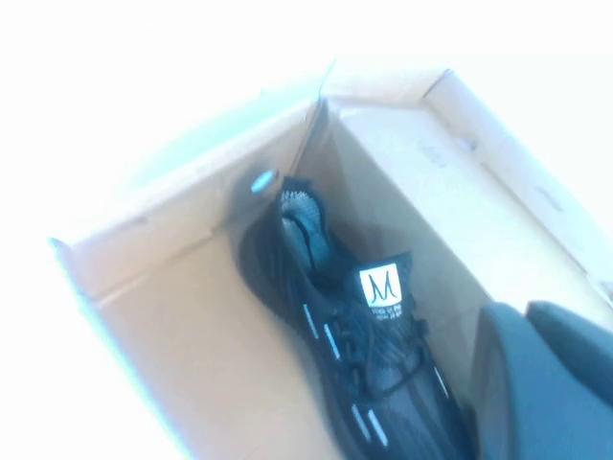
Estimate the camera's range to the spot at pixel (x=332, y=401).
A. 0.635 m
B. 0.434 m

B

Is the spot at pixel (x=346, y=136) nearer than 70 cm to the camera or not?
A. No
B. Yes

B

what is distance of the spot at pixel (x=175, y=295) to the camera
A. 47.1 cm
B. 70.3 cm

A

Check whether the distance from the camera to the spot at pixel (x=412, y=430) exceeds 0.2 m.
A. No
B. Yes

B

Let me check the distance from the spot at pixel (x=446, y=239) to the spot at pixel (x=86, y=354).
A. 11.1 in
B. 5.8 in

A

